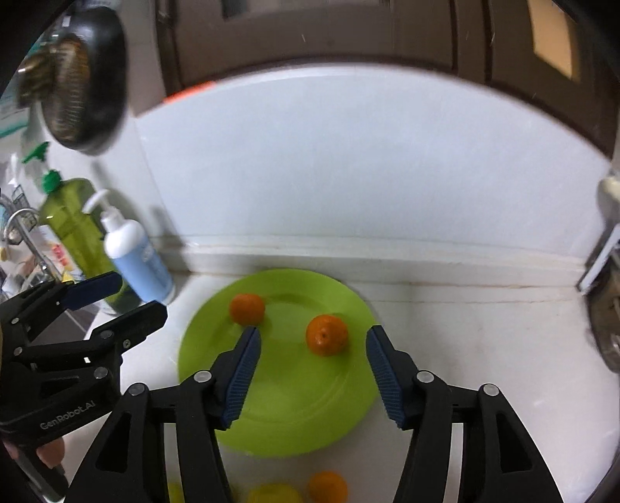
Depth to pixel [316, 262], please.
11.8in
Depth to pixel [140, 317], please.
4.2in
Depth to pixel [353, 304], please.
10.4in
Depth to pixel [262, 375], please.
8.9in
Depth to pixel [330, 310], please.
10.7in
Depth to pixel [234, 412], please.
2.8in
